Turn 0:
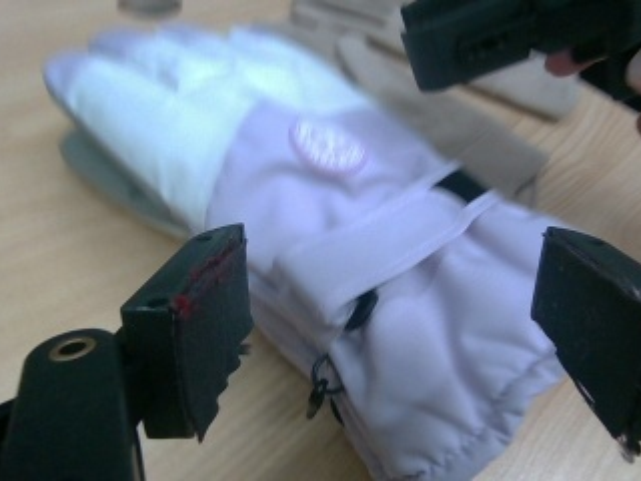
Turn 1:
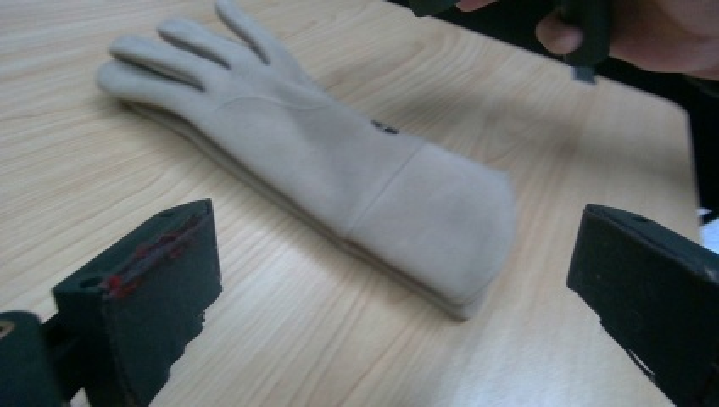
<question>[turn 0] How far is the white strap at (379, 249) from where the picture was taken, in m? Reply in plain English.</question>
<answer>The depth of the white strap at (379, 249) is 0.138 meters.</answer>
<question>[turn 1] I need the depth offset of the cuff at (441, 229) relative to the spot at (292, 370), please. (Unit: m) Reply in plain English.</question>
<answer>The depth of the cuff at (441, 229) exceeds that of the spot at (292, 370) by 0.029 meters.</answer>
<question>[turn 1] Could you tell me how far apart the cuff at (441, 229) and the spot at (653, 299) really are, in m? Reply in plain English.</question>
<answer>Between the cuff at (441, 229) and the spot at (653, 299), the distance is 0.091 meters.</answer>
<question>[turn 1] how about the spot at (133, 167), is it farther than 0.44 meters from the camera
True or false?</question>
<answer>false</answer>
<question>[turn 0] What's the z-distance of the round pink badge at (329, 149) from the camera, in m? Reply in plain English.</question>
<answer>Relative to the camera, the round pink badge at (329, 149) sits at a depth of 0.160 meters.</answer>
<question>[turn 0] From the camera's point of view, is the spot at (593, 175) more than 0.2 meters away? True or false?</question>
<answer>true</answer>
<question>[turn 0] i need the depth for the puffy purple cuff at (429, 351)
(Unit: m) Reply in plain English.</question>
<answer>The camera is separated from the puffy purple cuff at (429, 351) by 0.125 meters.</answer>
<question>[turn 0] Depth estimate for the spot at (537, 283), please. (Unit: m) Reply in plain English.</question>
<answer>The camera sees the spot at (537, 283) at a depth of 0.094 meters.</answer>
